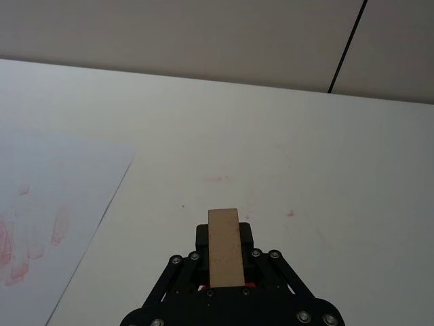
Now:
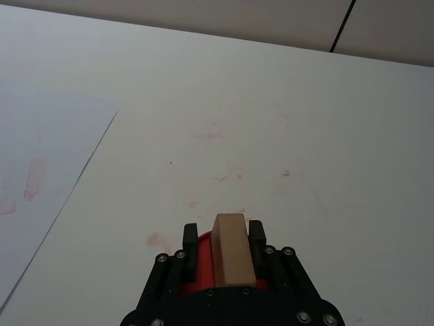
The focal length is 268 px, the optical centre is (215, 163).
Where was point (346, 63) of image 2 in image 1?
[343, 103]
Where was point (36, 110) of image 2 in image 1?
[62, 159]
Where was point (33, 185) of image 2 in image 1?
[59, 230]
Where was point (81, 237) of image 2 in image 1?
[102, 279]
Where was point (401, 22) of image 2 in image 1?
[392, 65]
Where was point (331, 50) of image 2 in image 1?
[329, 91]
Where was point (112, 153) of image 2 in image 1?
[130, 198]
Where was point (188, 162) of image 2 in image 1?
[199, 205]
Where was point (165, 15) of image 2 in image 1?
[175, 66]
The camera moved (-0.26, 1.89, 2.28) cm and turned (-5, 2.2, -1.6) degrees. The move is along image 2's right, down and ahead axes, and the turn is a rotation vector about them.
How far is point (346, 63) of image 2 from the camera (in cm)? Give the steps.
In image 1: (343, 103)
Lens distortion: small
Corrected for the turn = (343, 103) rotated by (5, -2.2, 1.6) degrees = (335, 83)
Disparity in y = 83 - 63 = 20 px
Pixels from centre = 83 - 163 = -80 px
Depth = (focal length * move down - pixels from centre * move ahead) / disparity = (268 * 1.89 - (-80) * 2.28) / 20 = (506.52 - (-182.4)) / 20 = 688.92 / 20 = 34.4 cm
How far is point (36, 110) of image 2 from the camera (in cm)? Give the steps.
In image 1: (62, 159)
Lens distortion: small
Corrected for the turn = (62, 159) rotated by (5, -2.2, 1.6) degrees = (48, 131)
Disparity in y = 131 - 110 = 21 px
Pixels from centre = 131 - 163 = -32 px
Depth = (focal length * move down - pixels from centre * move ahead) / disparity = (268 * 1.89 - (-32) * 2.28) / 21 = (506.52 - (-72.96)) / 21 = 579.48 / 21 = 27.6 cm
